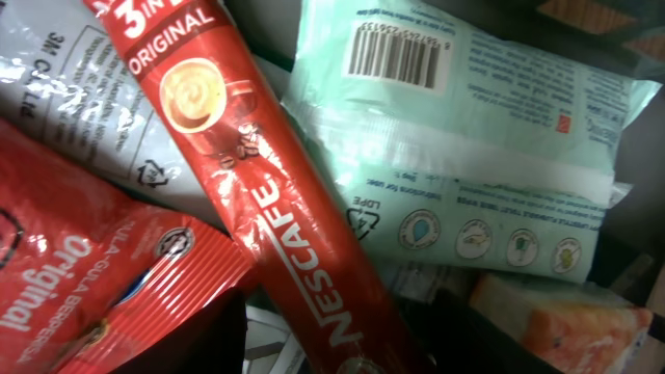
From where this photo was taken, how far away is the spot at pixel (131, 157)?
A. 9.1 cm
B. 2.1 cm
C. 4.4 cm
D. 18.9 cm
A. 9.1 cm
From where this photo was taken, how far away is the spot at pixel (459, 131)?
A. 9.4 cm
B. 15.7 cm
A. 9.4 cm
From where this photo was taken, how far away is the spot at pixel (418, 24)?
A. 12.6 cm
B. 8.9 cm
B. 8.9 cm
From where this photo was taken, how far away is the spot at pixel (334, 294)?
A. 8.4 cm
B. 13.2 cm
A. 8.4 cm
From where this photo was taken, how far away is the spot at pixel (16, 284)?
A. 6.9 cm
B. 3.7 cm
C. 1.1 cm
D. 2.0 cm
A. 6.9 cm
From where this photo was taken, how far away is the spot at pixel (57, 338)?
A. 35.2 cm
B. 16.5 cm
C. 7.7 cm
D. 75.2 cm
C. 7.7 cm
